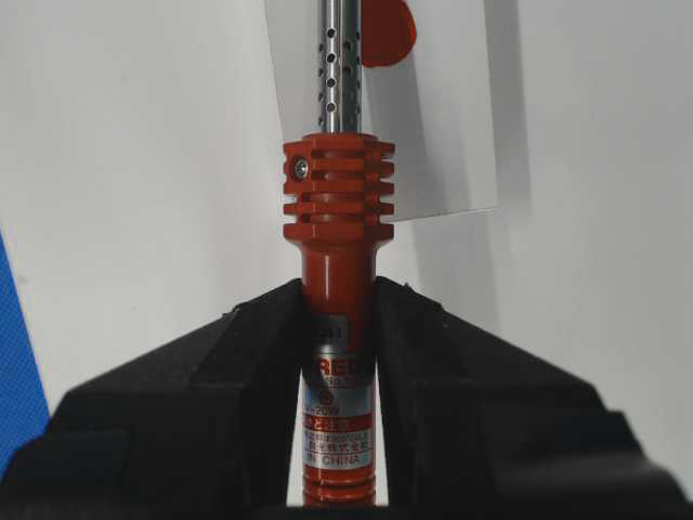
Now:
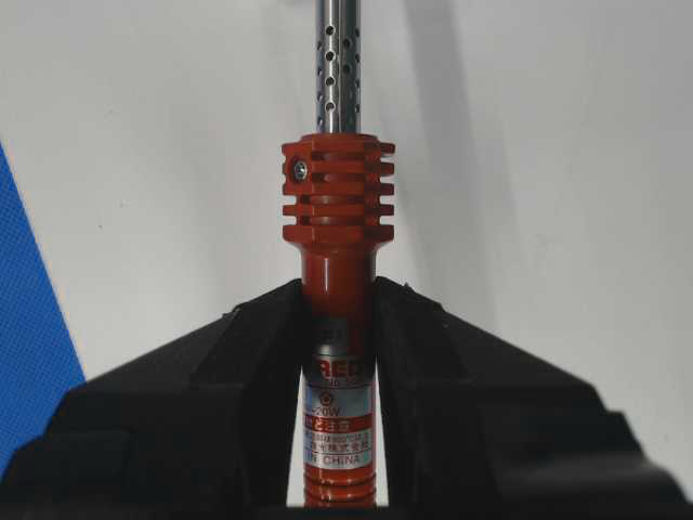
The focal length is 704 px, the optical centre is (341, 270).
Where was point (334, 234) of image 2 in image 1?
moved
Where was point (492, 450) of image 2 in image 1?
on the gripper
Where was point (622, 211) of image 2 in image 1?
hidden
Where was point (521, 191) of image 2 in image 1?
hidden
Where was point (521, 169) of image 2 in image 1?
hidden
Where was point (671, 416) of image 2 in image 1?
out of view
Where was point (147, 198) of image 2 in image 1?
hidden
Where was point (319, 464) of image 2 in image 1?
moved
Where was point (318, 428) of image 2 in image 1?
moved
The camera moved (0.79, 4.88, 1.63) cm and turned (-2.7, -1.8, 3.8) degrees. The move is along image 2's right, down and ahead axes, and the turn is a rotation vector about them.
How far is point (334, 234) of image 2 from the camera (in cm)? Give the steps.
Same point in image 1: it moved, so can't triangulate
Depth ≈ 14.5 cm
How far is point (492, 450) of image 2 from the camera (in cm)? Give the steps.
Same point in image 1: it moves with the camera, so can't triangulate
Depth ≈ 7.4 cm
